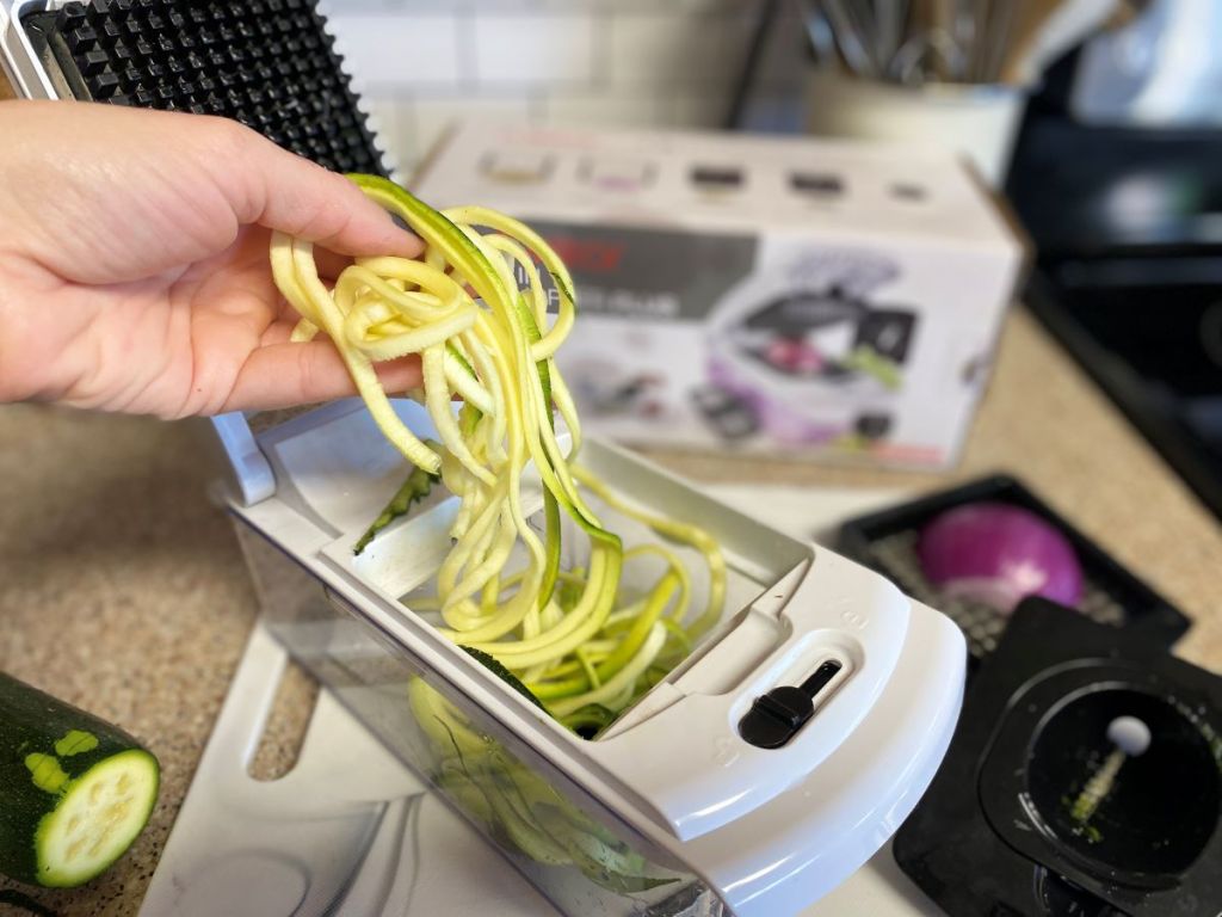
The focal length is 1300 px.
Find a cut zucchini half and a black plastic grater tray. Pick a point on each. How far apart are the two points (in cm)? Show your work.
Cut zucchini half: pixel (97, 819), depth ~ 39.7 cm
Black plastic grater tray: pixel (976, 616), depth ~ 49.5 cm
Offset across the image ~ 30.0 cm
Depth offset = 49.5 - 39.7 = 9.8 cm
Straight-line distance = sqrt(offset across the image**2 + depth offset**2) = sqrt(30.0**2 + 9.8**2) = 31.6 cm
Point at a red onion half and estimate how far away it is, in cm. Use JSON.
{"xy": [999, 557], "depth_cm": 50.9}
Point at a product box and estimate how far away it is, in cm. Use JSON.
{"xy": [759, 285], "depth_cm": 55.8}
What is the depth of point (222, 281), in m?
0.417
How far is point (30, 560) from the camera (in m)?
0.533
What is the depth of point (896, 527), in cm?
54.7
